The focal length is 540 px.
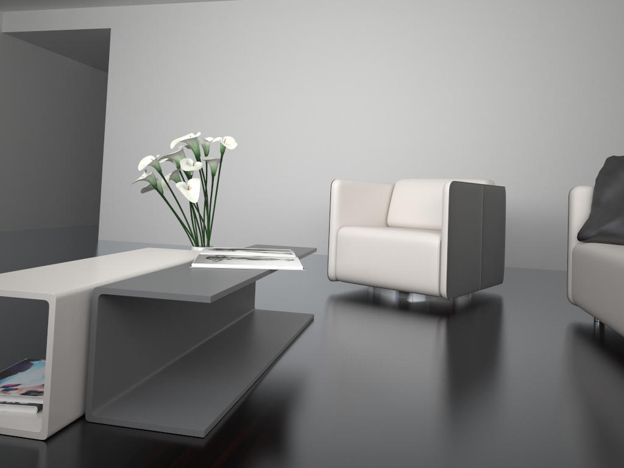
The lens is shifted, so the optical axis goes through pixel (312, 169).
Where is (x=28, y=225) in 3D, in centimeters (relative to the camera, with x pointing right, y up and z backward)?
(-347, -68, -658)

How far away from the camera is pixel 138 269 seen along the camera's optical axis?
1.58 metres

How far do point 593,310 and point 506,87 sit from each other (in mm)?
2838

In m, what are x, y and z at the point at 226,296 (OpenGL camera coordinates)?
(-0.34, -0.50, -2.13)

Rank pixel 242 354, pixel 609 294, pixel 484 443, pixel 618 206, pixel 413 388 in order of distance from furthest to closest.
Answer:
pixel 618 206 > pixel 609 294 > pixel 242 354 > pixel 413 388 > pixel 484 443

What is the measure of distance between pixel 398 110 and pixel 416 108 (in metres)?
0.17

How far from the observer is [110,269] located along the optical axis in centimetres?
155

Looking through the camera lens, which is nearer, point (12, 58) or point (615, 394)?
point (615, 394)

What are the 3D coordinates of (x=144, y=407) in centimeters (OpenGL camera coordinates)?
(-41, -58, -132)

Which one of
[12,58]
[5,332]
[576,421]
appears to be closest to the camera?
[576,421]

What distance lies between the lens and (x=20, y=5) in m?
5.86

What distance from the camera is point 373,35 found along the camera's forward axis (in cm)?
509

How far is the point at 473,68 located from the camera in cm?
486

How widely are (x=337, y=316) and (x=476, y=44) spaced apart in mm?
3294

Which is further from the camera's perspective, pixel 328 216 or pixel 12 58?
pixel 12 58

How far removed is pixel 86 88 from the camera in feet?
24.8

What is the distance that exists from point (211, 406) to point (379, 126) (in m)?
3.92

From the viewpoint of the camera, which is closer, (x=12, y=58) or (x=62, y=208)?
(x=12, y=58)

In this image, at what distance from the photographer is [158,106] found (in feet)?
18.3

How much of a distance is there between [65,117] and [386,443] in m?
7.00

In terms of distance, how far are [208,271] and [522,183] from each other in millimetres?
3788

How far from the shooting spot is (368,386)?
157cm

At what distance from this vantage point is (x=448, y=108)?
489cm
